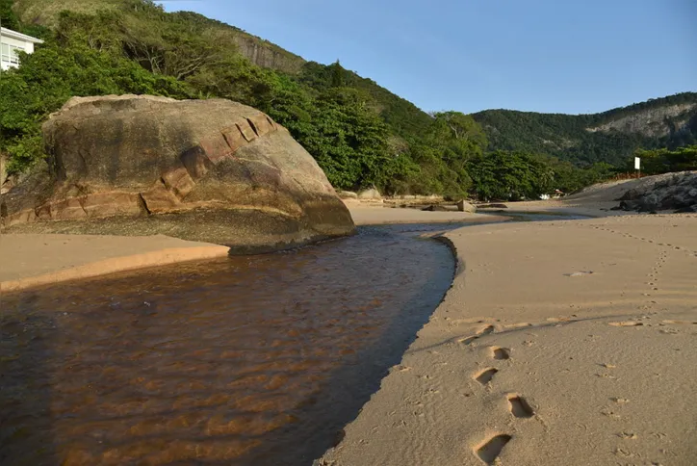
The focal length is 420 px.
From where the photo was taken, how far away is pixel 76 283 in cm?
632

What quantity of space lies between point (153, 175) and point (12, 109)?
23.7 feet

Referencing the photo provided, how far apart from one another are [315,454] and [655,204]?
26.2m

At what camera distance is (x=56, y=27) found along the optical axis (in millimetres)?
34125

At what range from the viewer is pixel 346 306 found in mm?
5375

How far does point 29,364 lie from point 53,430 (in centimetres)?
127

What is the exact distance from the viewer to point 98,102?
11.2 m

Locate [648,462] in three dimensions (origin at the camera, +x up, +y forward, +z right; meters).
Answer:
(-1.02, 1.84, 1.33)

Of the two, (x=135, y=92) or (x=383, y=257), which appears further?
(x=135, y=92)

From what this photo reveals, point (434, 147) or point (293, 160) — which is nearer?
point (293, 160)

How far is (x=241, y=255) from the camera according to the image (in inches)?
361

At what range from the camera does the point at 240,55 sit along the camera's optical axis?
3553 centimetres

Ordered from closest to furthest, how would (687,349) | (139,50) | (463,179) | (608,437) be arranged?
(608,437), (687,349), (139,50), (463,179)

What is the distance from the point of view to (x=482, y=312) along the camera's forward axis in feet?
14.8

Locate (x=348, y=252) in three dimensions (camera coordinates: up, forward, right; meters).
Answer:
(-0.46, 9.68, 0.01)

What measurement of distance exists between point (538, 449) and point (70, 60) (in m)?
22.8

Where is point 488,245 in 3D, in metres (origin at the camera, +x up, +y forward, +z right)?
(-0.26, 9.00, 3.03)

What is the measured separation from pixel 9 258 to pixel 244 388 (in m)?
6.28

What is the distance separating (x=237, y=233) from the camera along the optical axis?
976 centimetres

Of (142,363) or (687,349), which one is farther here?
(142,363)

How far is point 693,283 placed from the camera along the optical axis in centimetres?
483

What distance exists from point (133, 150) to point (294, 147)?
433cm

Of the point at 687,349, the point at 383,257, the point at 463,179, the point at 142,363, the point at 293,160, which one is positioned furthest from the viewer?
the point at 463,179
